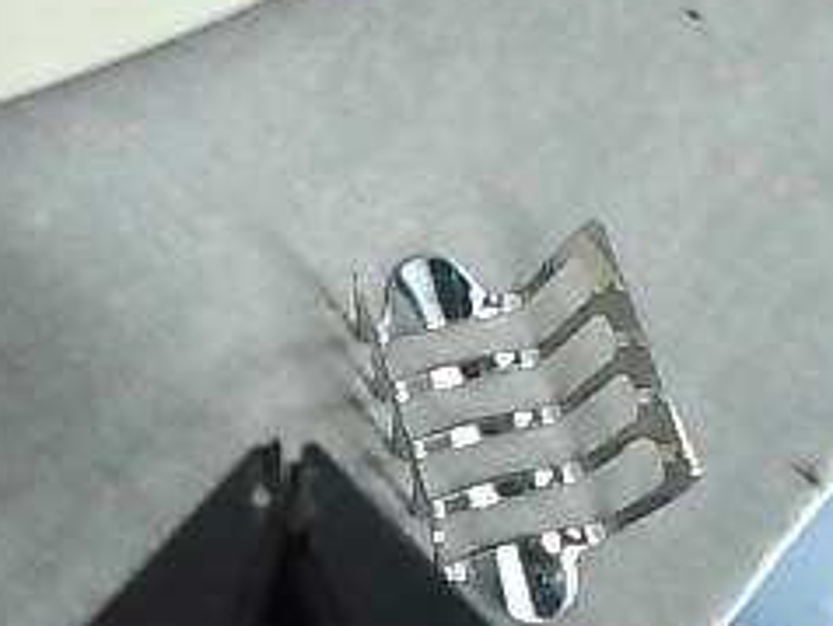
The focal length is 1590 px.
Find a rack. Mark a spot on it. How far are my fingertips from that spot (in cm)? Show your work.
Where the fingertips would meet: at (298, 558), depth ≈ 12.3 cm
Rack: at (523, 424), depth ≈ 49.1 cm
Forward = object depth − fingertip depth = 49.1 − 12.3 = 36.8 cm
Right of the fingertips ≈ 7.2 cm
Down from the fingertips ≈ 4.7 cm
Straight-line distance = √(forward² + right² + down²) = √(36.8² + 7.2² + 4.7²) = 37.8 cm
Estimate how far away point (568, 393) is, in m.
0.495
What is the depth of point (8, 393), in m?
0.487
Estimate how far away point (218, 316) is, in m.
0.501
